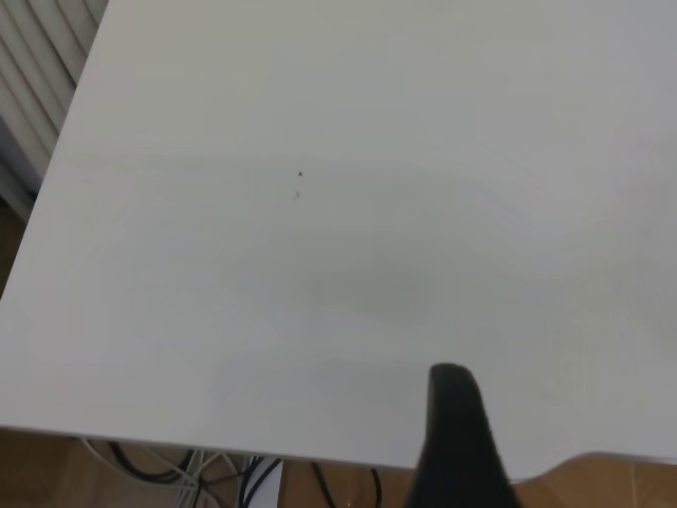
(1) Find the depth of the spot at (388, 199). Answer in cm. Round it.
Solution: 54
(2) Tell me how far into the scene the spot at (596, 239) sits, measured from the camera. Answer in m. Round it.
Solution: 0.52
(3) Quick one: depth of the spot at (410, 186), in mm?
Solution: 549
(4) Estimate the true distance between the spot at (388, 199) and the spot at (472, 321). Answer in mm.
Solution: 126
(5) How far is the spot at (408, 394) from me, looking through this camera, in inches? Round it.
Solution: 4
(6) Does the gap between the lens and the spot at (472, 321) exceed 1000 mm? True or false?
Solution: false
